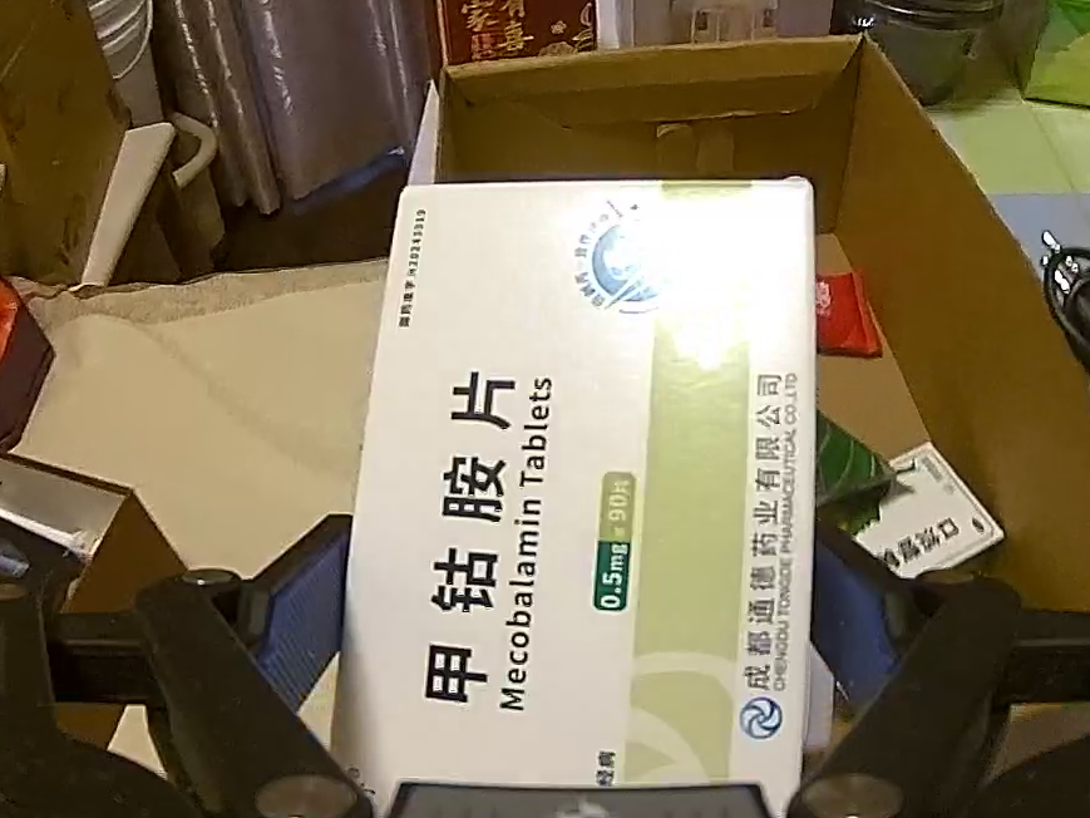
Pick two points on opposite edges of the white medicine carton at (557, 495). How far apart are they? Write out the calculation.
Real span: about 6.5 cm
Endpoints: (358, 493), (813, 498)
Span in pixels = sqrt((813 - 358)^2 + (498 - 493)^2) = 455 px
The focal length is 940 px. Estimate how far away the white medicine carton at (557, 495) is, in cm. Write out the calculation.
Distance = focal length * real span / span in pixels = 940 * 6.5 / 455 = 13.4 cm
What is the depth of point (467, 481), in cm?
13.1
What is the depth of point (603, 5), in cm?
60.8
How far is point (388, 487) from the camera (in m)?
0.133
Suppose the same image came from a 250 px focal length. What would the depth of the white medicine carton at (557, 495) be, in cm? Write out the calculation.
Distance = focal length * real span / span in pixels = 250 * 6.5 / 455 = 3.6 cm
